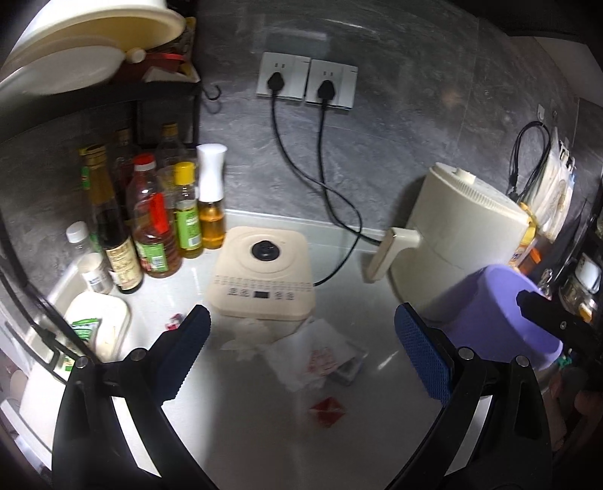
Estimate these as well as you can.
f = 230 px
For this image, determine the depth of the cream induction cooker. 38.8cm
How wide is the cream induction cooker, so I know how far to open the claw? 16.9cm
